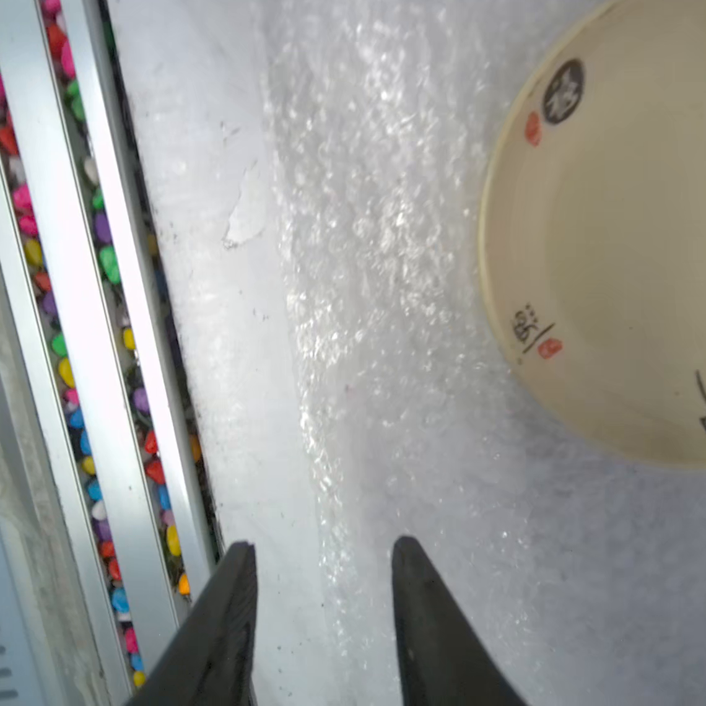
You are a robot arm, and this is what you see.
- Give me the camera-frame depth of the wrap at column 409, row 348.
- 172 mm
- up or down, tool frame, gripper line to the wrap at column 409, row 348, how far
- up: 5 mm
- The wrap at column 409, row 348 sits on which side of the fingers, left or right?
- right
